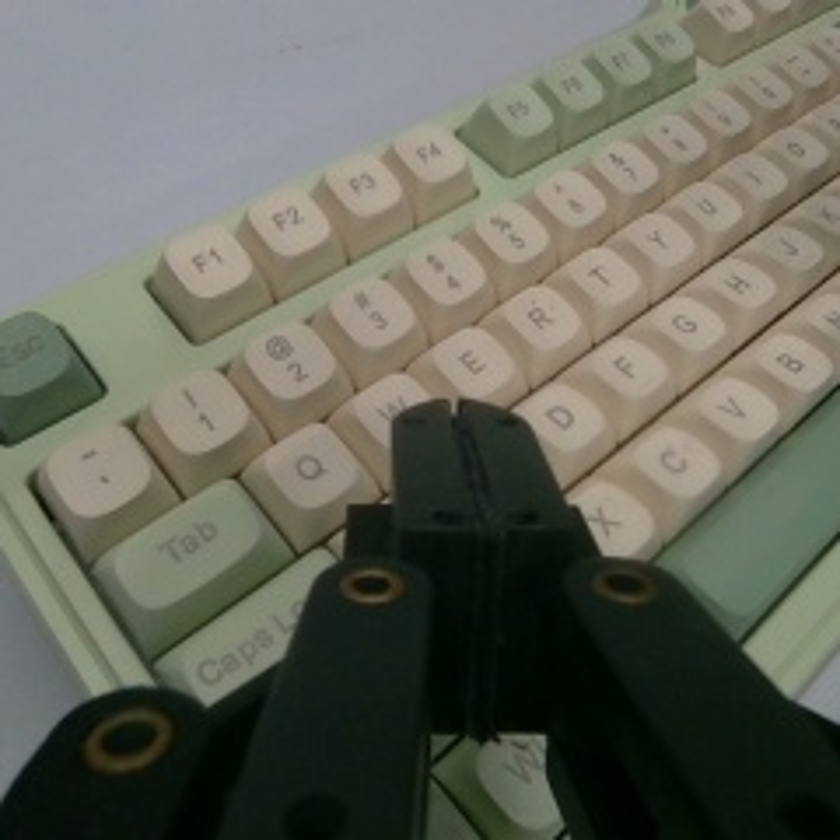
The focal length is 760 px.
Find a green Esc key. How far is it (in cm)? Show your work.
Position in the image: (26, 376)
Edge pixels: (2, 325), (52, 420)
Span in the image = sqrt((52 - 2)^2 + (420 - 325)^2) = 107 px
Physical span ≈ 1.9 cm
Depth = focal length * physical span / span in the image = 760 * 1.9 / 107 = 13.5 cm
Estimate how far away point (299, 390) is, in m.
0.134
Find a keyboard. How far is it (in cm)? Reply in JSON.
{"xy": [614, 253], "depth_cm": 16.2}
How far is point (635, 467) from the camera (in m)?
0.135
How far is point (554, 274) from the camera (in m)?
0.160
